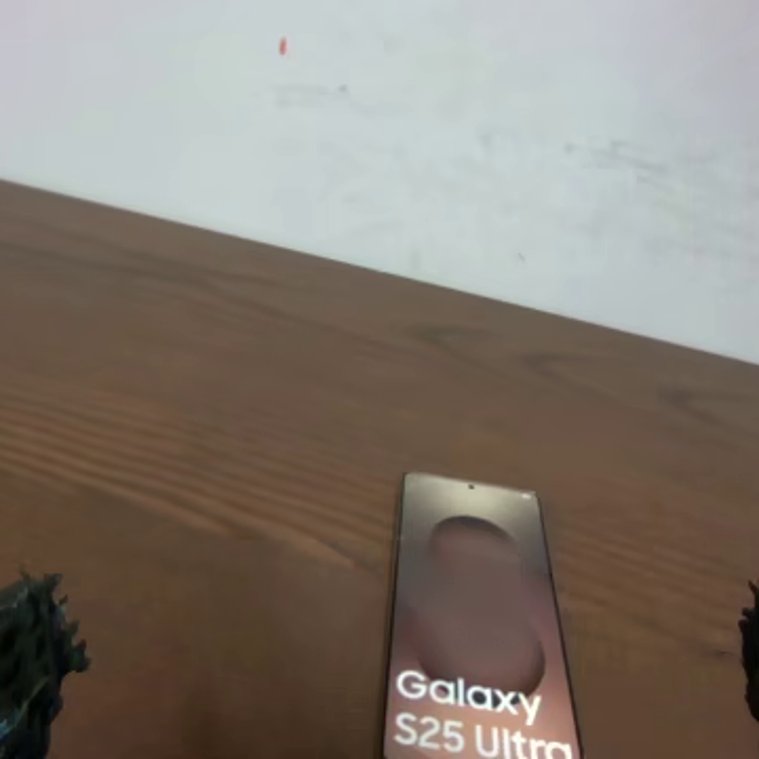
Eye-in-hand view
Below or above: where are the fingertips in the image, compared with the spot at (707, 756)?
above
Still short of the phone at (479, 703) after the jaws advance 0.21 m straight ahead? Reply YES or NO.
NO
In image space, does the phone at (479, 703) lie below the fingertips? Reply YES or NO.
YES
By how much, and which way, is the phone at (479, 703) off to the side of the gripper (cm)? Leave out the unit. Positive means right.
+3.5
